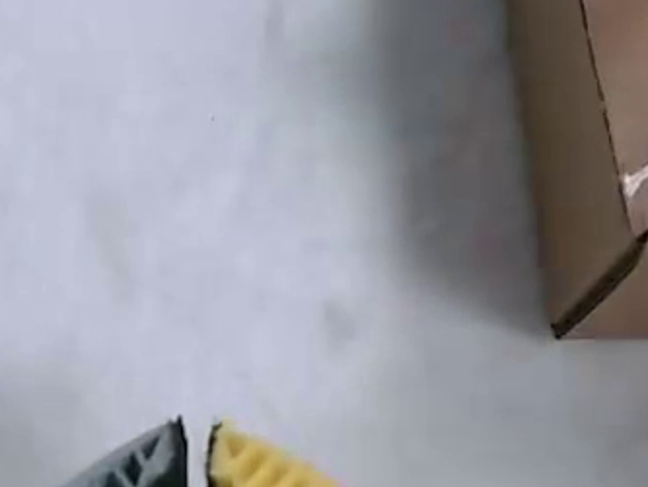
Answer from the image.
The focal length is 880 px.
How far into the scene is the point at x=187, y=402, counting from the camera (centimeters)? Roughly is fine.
about 20 centimeters

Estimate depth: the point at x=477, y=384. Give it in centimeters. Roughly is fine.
about 20 centimeters

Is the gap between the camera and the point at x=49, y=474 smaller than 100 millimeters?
no

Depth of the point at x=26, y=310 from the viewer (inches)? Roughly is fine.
about 8 inches

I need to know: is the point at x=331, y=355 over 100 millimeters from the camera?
yes

